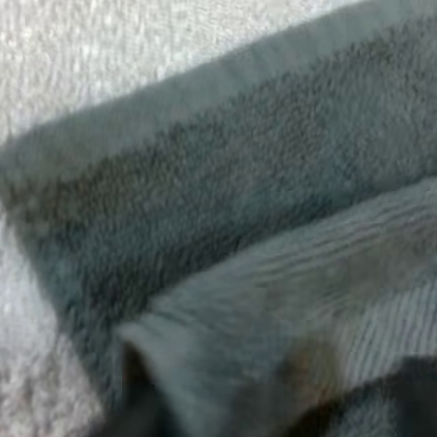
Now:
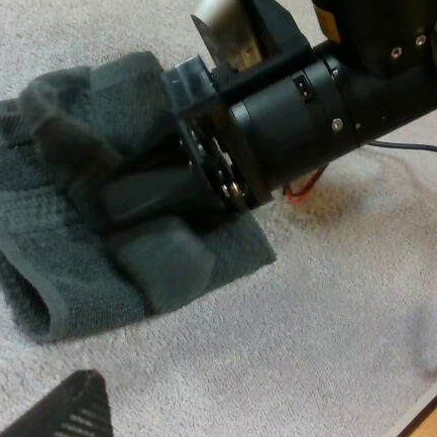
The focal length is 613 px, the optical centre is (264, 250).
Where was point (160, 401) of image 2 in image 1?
out of view
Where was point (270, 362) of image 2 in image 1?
out of view
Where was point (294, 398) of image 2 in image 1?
out of view
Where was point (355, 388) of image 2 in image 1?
out of view
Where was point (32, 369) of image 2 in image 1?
out of view
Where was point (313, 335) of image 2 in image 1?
out of view
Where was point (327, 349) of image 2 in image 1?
out of view
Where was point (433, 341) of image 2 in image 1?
out of view
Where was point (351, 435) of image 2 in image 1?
out of view
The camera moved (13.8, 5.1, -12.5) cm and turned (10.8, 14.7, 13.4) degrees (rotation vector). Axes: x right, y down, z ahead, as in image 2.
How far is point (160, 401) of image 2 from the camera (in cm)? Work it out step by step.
In image 1: out of view, so can't triangulate
Depth by eye: about 32.2 cm
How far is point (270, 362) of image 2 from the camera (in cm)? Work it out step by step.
In image 1: out of view, so can't triangulate
Depth by eye: about 37.2 cm
